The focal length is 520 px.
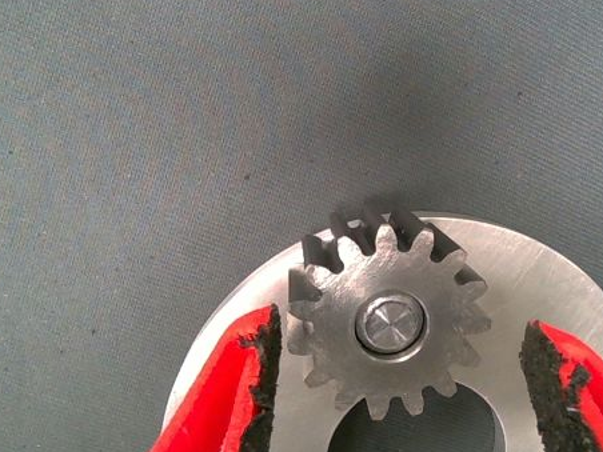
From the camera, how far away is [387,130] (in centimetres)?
12.7

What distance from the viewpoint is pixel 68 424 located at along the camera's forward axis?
0.463ft

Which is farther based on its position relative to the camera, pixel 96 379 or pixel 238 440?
pixel 96 379

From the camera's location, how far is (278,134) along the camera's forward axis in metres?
0.127

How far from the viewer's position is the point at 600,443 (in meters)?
0.066

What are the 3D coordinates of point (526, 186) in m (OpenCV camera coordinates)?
(0.059, -0.010, 0.130)

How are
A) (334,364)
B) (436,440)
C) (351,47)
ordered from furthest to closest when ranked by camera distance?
(436,440)
(351,47)
(334,364)

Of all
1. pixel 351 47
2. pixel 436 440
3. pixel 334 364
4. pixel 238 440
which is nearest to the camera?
pixel 238 440

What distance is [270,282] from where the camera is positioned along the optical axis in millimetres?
124

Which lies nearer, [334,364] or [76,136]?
[334,364]

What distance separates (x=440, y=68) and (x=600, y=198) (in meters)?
0.056

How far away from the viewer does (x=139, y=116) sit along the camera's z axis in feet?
0.414

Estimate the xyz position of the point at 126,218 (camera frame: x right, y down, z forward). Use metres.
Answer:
(-0.042, -0.002, 0.131)

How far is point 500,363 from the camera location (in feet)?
0.428

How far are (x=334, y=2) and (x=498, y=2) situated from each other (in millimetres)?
40

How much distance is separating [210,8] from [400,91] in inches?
1.93

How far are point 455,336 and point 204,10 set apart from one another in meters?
0.091

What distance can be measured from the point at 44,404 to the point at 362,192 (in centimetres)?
9.7

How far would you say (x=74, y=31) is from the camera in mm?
122

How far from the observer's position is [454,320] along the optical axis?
95 mm

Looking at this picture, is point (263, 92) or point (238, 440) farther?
point (263, 92)

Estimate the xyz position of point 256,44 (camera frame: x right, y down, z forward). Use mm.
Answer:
(-10, -43, 123)

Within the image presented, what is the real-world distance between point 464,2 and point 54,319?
0.420ft
